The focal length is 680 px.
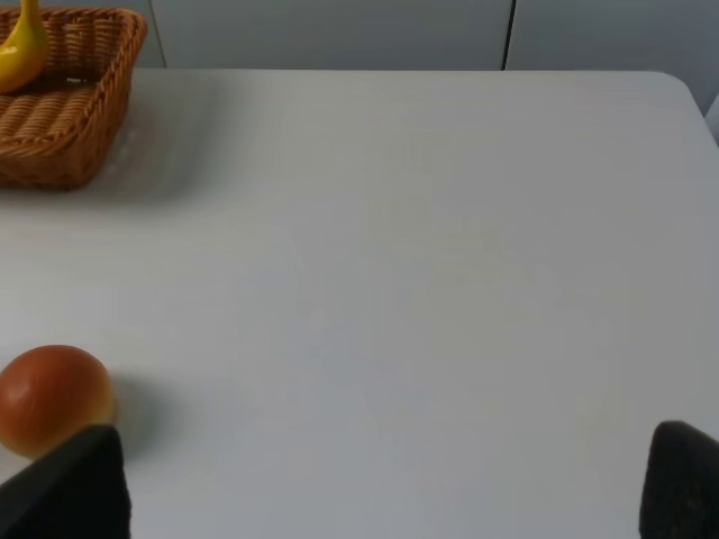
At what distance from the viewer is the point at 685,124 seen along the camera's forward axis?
62.4 centimetres

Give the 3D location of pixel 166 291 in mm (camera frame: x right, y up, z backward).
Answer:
(-137, -15, -482)

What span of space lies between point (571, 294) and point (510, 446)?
0.433 feet

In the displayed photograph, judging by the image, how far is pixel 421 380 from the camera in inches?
17.15

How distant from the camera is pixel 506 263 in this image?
0.50 metres

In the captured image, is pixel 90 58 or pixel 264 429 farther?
pixel 90 58

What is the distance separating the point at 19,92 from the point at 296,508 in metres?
0.47

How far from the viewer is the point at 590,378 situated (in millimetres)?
439

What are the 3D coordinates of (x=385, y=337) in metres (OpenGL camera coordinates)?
(0.016, -0.045, -0.457)

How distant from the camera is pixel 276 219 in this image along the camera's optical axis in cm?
53.3

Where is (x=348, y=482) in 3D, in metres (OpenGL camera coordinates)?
(-0.007, -0.120, -0.389)

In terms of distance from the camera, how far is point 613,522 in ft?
1.24

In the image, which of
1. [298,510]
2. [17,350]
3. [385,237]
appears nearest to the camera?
[298,510]

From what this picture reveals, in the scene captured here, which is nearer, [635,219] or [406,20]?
[635,219]

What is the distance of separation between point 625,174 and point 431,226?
0.581 feet

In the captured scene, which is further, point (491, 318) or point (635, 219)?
point (635, 219)

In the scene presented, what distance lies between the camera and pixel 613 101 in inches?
25.45

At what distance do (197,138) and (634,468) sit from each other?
1.404 feet

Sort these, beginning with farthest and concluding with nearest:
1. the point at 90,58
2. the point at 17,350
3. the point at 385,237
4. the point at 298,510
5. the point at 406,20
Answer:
the point at 406,20 > the point at 90,58 > the point at 385,237 > the point at 17,350 > the point at 298,510

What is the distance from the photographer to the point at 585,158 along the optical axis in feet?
1.93

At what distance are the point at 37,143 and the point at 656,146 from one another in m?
0.50

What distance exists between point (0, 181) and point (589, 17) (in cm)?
59.3

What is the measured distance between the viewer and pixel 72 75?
640mm
